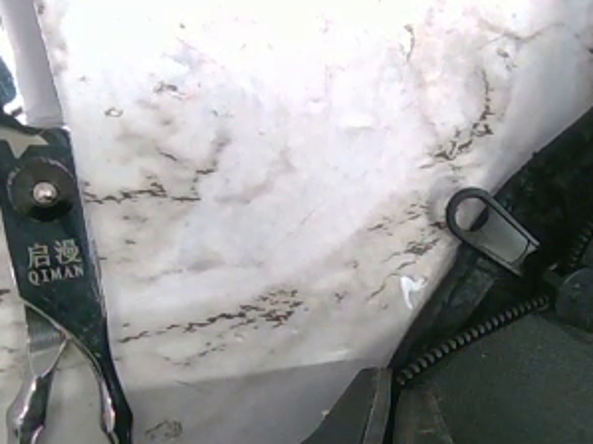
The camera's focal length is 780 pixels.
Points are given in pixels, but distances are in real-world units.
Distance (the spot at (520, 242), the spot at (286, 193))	4.9 cm.
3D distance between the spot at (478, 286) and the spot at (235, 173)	5.4 cm.
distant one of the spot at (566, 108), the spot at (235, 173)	The spot at (566, 108).
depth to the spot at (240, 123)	13.2 cm.
